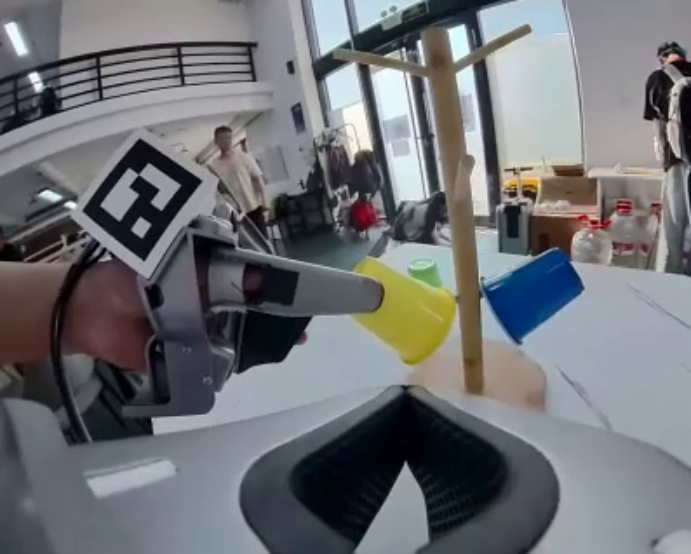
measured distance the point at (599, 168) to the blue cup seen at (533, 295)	2.38 m
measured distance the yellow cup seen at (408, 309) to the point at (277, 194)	4.93 m
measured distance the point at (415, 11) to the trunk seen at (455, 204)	3.57 m
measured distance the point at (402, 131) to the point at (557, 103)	1.88 m
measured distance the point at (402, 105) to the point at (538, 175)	1.98 m
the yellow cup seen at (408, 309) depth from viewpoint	0.19 m
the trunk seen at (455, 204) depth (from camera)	0.18 m
